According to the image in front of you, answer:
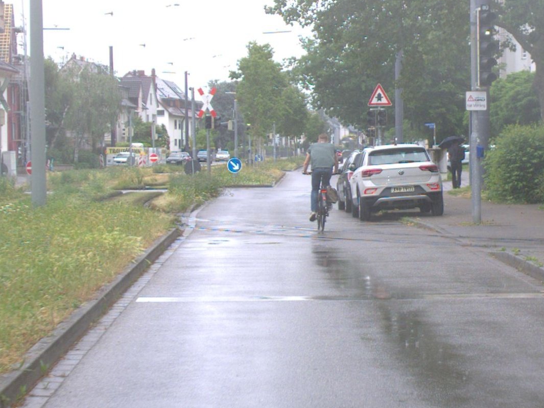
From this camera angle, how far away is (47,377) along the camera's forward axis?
11.3 m

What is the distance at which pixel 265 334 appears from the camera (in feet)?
46.9

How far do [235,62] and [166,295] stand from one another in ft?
179

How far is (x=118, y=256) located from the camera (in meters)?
19.8

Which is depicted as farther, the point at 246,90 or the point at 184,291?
the point at 246,90

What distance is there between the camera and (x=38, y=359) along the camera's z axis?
11.5 meters

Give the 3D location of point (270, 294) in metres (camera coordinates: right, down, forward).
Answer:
(-0.01, 0.94, 18.22)

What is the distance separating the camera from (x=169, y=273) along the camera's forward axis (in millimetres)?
21133

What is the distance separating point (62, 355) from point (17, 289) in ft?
10.9

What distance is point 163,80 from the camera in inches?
2844

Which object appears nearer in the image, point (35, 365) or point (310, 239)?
point (35, 365)

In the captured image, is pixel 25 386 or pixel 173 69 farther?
pixel 173 69

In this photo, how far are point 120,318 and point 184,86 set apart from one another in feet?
187

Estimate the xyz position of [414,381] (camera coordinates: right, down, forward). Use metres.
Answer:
(0.94, 1.15, 11.47)

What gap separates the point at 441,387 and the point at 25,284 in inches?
201

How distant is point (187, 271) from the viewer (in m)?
21.1

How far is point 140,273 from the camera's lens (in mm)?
19069

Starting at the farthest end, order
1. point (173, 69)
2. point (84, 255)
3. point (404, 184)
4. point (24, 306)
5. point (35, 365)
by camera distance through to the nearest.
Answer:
1. point (173, 69)
2. point (404, 184)
3. point (84, 255)
4. point (24, 306)
5. point (35, 365)

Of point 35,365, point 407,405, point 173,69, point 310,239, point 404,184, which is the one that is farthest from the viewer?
point 173,69

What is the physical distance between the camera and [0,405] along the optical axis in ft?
31.1

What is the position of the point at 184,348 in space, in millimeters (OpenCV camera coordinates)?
(-668, 1089, 13371)

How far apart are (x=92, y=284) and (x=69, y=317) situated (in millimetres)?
2372

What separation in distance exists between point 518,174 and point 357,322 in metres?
27.7
